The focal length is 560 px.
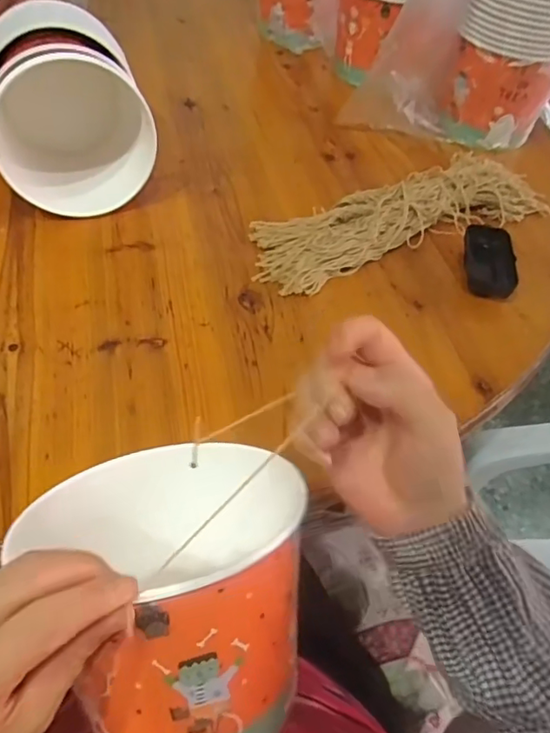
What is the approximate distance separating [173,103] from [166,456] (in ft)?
2.10

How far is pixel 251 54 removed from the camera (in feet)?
3.25

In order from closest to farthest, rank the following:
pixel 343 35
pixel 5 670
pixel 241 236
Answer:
pixel 5 670 → pixel 241 236 → pixel 343 35

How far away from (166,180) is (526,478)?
1.15m

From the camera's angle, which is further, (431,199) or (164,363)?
(431,199)

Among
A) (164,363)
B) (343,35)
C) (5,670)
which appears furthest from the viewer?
(343,35)

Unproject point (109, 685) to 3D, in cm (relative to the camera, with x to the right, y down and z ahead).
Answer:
(-8.0, 15.4, 26.5)

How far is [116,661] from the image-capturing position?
0.26 meters

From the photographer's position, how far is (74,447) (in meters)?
0.45

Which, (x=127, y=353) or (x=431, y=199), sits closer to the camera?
(x=127, y=353)

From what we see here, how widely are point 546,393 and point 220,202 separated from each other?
47.11 inches

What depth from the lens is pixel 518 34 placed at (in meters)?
0.70

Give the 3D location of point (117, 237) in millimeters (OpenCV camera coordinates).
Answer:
(-176, -144, 626)

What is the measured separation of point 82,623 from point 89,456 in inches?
9.66

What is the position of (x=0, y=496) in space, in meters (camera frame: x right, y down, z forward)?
(-0.207, 0.098, 0.416)

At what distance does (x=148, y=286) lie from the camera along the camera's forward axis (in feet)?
1.90

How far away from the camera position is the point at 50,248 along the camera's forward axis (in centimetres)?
60.7

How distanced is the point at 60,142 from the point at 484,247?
0.53 m

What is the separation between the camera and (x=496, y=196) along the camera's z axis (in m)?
0.69

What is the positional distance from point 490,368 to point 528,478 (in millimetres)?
986

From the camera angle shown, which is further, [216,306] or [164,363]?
[216,306]

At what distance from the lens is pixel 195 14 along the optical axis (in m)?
1.10

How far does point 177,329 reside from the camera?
1.767 feet
